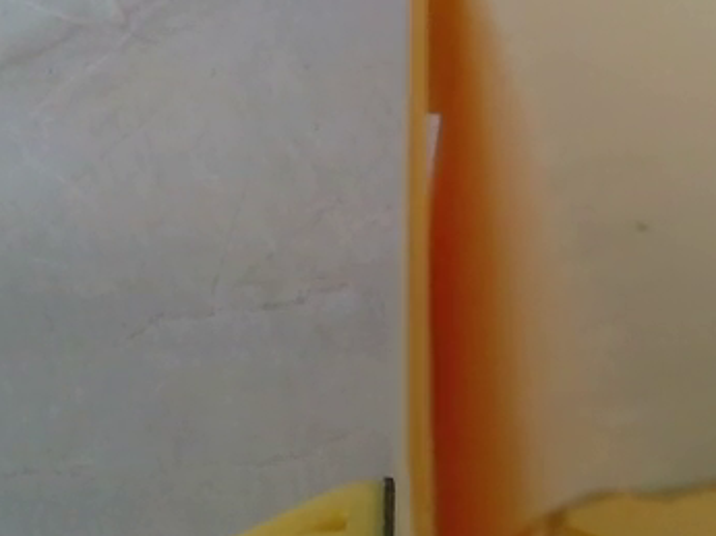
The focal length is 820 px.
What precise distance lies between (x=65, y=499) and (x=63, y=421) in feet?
0.043

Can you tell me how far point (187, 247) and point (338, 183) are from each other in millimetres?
31

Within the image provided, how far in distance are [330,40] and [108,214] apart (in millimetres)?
58

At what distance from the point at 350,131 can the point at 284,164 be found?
0.015 meters

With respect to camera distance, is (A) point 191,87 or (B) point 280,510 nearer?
(B) point 280,510

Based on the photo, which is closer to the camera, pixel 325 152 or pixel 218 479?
pixel 218 479

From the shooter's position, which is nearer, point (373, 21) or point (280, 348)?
point (280, 348)

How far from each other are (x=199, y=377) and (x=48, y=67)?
0.075 metres

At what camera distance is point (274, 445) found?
14.0 centimetres

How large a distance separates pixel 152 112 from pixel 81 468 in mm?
69

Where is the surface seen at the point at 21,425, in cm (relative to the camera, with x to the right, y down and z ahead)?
(-5.7, 2.7, 14.3)

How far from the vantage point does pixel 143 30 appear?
0.173 m

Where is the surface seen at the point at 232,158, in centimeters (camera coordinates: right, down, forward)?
(-2.4, -2.2, 16.1)

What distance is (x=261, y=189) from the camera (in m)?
0.158

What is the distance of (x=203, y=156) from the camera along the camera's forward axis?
0.161m

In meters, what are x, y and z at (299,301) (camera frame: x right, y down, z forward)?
(-0.010, 0.006, 0.150)

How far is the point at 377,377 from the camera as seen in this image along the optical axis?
144 millimetres

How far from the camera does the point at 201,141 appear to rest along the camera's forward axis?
0.162 meters

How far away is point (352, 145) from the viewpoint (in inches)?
6.34

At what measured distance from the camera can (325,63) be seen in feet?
0.552

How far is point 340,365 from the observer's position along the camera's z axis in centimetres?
14.5
